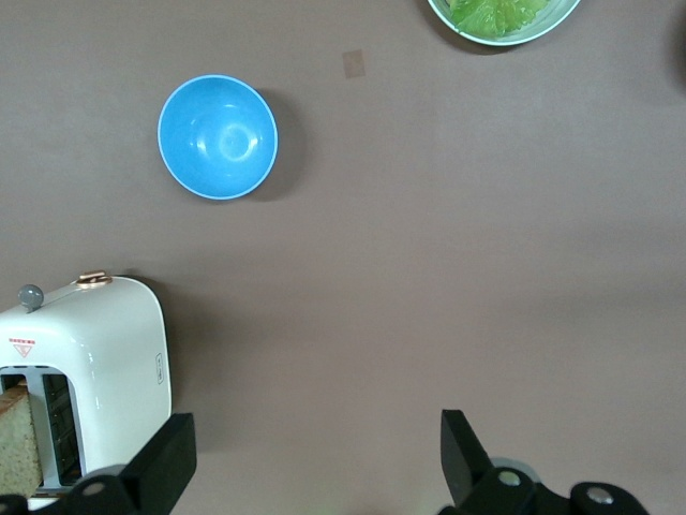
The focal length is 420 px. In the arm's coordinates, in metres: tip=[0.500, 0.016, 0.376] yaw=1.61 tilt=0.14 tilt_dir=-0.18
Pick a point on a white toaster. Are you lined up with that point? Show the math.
White toaster: pixel (89, 353)
Spot straight below the gripper: (347, 244)
Error right in the image ≈ -0.259 m
Error up in the image ≈ -0.082 m
Image right, in the arm's axes = (cos(yaw), sin(yaw)) = (cos(1.61), sin(1.61)) = (-0.039, 0.999)
Image up, in the arm's axes = (-sin(yaw), cos(yaw)) = (-0.999, -0.039)
Move = error right × image right + error up × image up = -0.259 × (-0.039, 0.999) + (-0.082) × (-0.999, -0.039) = (0.092, -0.256) m
New position = tip + move = (0.500, 0.016) + (0.092, -0.256) = (0.592, -0.240) m
Length of the move = √(0.092² + (-0.256)²) = 0.272 m
Lined up (within 0.02 m)? 0.272 ≥ 0.02, so no
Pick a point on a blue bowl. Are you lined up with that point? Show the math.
Blue bowl: pixel (218, 136)
Spot straight below the gripper: (347, 244)
Error right in the image ≈ -0.156 m
Error up in the image ≈ 0.137 m
Image right, in the arm's axes = (cos(yaw), sin(yaw)) = (cos(1.61), sin(1.61)) = (-0.039, 0.999)
Image up, in the arm's axes = (-sin(yaw), cos(yaw)) = (-0.999, -0.039)
Move = error right × image right + error up × image up = -0.156 × (-0.039, 0.999) + 0.137 × (-0.999, -0.039) = (-0.131, -0.161) m
New position = tip + move = (0.500, 0.016) + (-0.131, -0.161) = (0.369, -0.145) m
Length of the move = √((-0.131)² + (-0.161)²) = 0.208 m
Lined up (within 0.02 m)? 0.208 ≥ 0.02, so no
